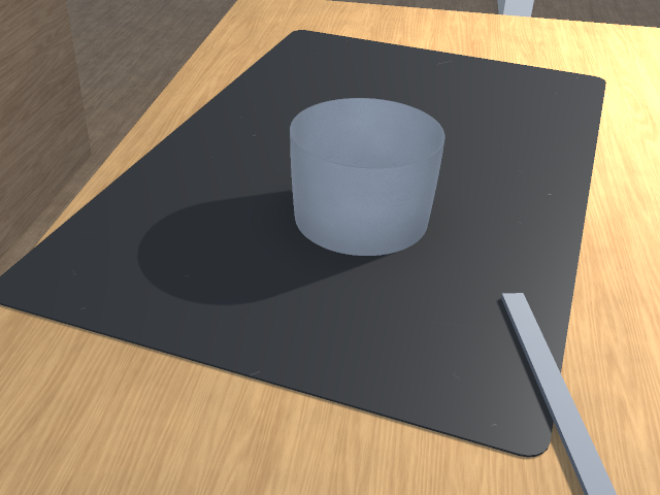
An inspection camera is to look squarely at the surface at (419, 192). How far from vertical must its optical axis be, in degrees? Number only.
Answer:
87
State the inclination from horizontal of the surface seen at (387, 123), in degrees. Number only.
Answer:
88
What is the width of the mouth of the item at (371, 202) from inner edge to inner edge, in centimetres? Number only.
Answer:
11
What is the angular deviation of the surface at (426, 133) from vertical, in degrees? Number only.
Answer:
2
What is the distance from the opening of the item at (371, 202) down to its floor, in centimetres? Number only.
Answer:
7
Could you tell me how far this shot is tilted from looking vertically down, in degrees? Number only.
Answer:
55
